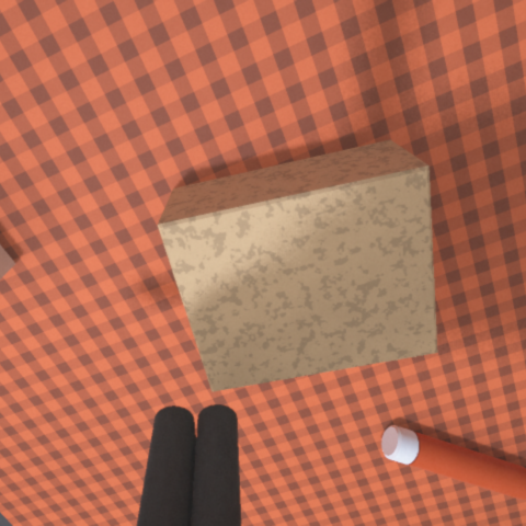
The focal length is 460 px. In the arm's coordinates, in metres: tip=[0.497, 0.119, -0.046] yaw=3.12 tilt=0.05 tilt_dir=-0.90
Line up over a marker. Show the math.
Marker: pixel (468, 466)
Going straight down, the gripper lands at: (208, 331)
Offset right in the picture ~ 0.102 m
Offset up in the picture ~ -0.058 m
Picture right, in the arm's axes = (cos(yaw), sin(yaw)) = (cos(3.12), sin(3.12)) = (-1.000, 0.022)
Picture up, in the arm's axes = (-sin(yaw), cos(yaw)) = (-0.022, -1.000)
Move = offset right * picture right + offset up * picture up = 0.102 * (-1.000, 0.022) + (-0.058) * (-0.022, -1.000) = (-0.101, 0.060) m
Goal = tip + move = (0.497, 0.119) + (-0.101, 0.060) = (0.396, 0.179) m
Length of the move = sqrt((-0.101)**2 + 0.060**2) = 0.117 m
Lined up before the move (within 0.02 m)? 0.117 >= 0.02, so no
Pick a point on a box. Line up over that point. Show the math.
Box: pixel (306, 265)
Going straight down, the gripper lands at: (208, 331)
Offset right in the picture ~ 0.030 m
Offset up in the picture ~ 0.044 m
Picture right, in the arm's axes = (cos(yaw), sin(yaw)) = (cos(3.12), sin(3.12)) = (-1.000, 0.022)
Picture up, in the arm's axes = (-sin(yaw), cos(yaw)) = (-0.022, -1.000)
Move = offset right * picture right + offset up * picture up = 0.030 * (-1.000, 0.022) + 0.044 * (-0.022, -1.000) = (-0.031, -0.043) m
Goal = tip + move = (0.497, 0.119) + (-0.031, -0.043) = (0.466, 0.076) m
Length of the move = sqrt((-0.031)**2 + (-0.043)**2) = 0.053 m
Lined up before the move (within 0.02 m)? 0.053 >= 0.02, so no
